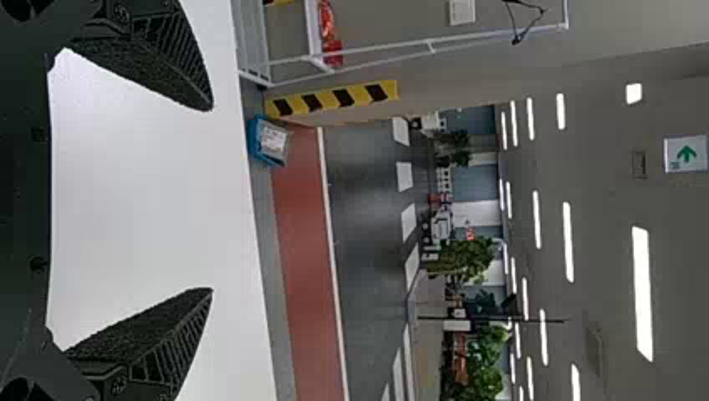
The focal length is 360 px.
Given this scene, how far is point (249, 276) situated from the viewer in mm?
498

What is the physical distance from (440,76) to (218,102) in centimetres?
162.1

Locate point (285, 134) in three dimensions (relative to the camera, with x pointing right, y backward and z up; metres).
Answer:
(-0.396, -2.064, 0.368)

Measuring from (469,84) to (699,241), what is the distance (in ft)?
7.162

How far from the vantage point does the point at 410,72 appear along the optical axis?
1900 millimetres

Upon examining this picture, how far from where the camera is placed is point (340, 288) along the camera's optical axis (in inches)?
131.57

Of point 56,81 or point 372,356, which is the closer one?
point 56,81

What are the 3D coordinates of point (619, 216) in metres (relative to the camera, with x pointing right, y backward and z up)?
(2.852, -3.863, -0.188)

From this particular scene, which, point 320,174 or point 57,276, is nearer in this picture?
point 57,276

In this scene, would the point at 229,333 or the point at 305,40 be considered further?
the point at 305,40

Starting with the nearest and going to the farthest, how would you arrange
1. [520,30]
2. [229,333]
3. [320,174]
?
[229,333], [520,30], [320,174]

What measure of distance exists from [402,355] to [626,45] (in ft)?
16.892

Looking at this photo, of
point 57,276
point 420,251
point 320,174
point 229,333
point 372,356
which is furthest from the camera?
point 420,251

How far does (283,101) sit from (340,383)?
2.473 meters

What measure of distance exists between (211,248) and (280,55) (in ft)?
6.173

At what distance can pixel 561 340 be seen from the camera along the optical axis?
6.628m

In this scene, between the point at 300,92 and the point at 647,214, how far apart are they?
3.290 metres

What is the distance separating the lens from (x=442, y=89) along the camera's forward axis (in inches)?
76.45

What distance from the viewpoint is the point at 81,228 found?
0.934 feet

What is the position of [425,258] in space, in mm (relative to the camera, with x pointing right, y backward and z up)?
(1785, -9137, -1494)

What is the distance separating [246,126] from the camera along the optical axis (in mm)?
1989

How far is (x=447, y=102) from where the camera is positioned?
7.704ft

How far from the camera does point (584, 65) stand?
1740mm
